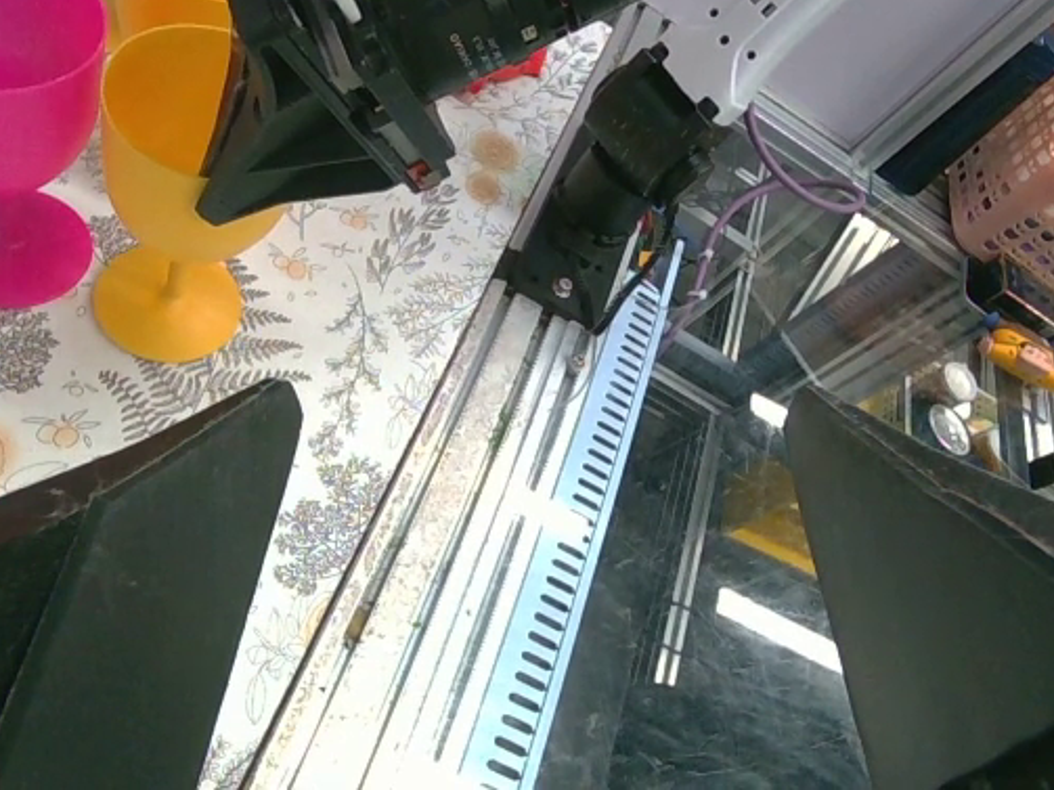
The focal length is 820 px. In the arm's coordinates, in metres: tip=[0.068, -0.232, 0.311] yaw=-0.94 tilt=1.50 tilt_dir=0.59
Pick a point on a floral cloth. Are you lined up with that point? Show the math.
Floral cloth: pixel (363, 288)
Where the gripper would land if it went straight down: (250, 684)
Gap right in the picture ≈ 0.022 m
Gap up in the picture ≈ 0.229 m
Picture right, in the arm's axes = (cos(yaw), sin(yaw)) = (cos(-0.94), sin(-0.94)) = (0.590, -0.808)
Picture up, in the arm's axes = (-sin(yaw), cos(yaw)) = (0.808, 0.590)
Move = gap right × picture right + gap up × picture up = 0.022 × (0.590, -0.808) + 0.229 × (0.808, 0.590) = (0.198, 0.117) m
Target = tip + move = (0.068, -0.232) + (0.198, 0.117) = (0.266, -0.115) m
Length of the move = √(0.198² + 0.117²) = 0.230 m
Lined up (within 0.02 m)? 0.230 ≥ 0.02, so no
